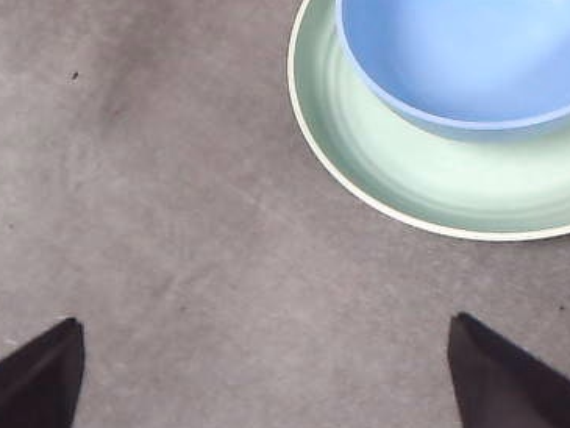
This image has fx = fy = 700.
Is it the case that the spot at pixel (x=513, y=302) is closer to the camera than the spot at pixel (x=111, y=116)? True or false?
=> True
Is it the case that the spot at pixel (x=171, y=28) is closer to the camera than the spot at pixel (x=180, y=331)? True or false?
=> False
Where along the depth axis is the spot at pixel (x=152, y=247), counting from the camera?
=> 36.5cm
How far off is the spot at pixel (x=161, y=183) from whoever took this picture?
=> 37.7cm
Please estimate how far the spot at pixel (x=180, y=331) lies from the spot at pixel (x=111, y=116).
=> 13.6cm
How far away does the spot at pixel (x=274, y=296) sit from the point where this was shot?
=> 34.0cm
What is the direct line distance between the spot at pixel (x=171, y=28) and the spot at pixel (x=161, y=183)?
=> 10.1cm
